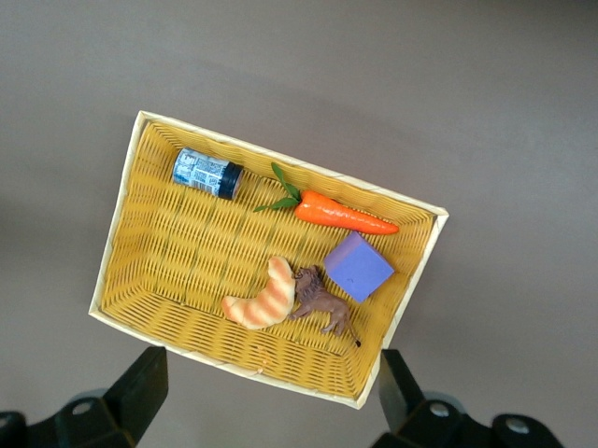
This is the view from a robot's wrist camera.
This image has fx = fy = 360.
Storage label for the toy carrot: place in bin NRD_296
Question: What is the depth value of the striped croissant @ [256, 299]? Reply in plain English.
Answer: In this image, the depth of the striped croissant @ [256, 299] is roughly 50 cm.

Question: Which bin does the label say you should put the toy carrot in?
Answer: Bin NRD_296

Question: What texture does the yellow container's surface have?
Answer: Woven

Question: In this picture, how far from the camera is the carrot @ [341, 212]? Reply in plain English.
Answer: The distance from the camera to the carrot @ [341, 212] is 47 cm.

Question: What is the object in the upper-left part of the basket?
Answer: It is a small cylindrical container with a dark cap and a blue and white label.

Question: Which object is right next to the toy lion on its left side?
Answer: The toy croissant

